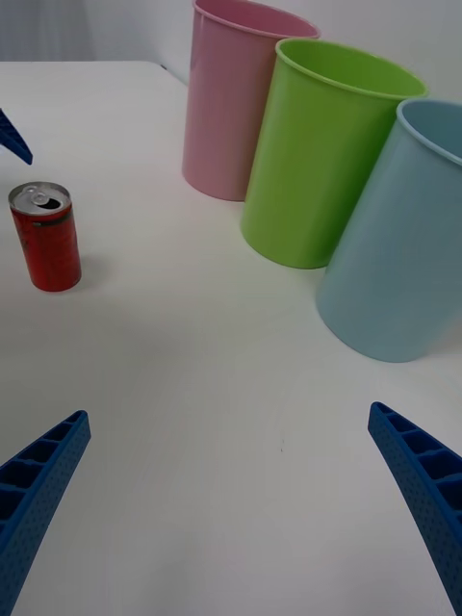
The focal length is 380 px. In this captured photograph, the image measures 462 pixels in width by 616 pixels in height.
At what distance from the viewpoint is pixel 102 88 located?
0.75 metres

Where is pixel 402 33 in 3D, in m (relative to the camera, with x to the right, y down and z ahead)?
(0.224, -0.354, 0.476)

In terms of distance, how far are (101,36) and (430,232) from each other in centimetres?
121.4

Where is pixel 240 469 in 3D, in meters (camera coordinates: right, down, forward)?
(0.011, 0.127, 0.303)

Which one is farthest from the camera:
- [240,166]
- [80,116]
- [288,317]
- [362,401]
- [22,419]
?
[80,116]

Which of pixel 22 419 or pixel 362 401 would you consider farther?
pixel 362 401

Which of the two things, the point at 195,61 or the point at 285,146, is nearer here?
the point at 285,146

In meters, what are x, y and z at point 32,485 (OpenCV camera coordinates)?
(-0.057, 0.051, 0.110)

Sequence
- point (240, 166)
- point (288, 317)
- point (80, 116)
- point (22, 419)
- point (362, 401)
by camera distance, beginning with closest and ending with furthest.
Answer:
point (22, 419), point (362, 401), point (288, 317), point (240, 166), point (80, 116)

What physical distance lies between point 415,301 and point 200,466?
0.795 feet

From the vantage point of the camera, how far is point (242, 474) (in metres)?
0.30

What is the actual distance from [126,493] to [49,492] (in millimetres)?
181

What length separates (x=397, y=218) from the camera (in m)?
0.31

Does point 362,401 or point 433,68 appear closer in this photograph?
point 362,401

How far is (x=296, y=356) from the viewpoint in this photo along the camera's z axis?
39.2 centimetres

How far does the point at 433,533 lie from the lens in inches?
4.05

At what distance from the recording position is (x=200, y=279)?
0.44 m

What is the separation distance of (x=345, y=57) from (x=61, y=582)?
57.9cm

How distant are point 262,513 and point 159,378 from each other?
14.1 cm

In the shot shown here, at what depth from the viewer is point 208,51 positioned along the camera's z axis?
0.44 metres

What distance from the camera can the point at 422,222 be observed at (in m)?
0.30

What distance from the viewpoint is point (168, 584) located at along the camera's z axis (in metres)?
0.24

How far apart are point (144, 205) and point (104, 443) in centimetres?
33.1
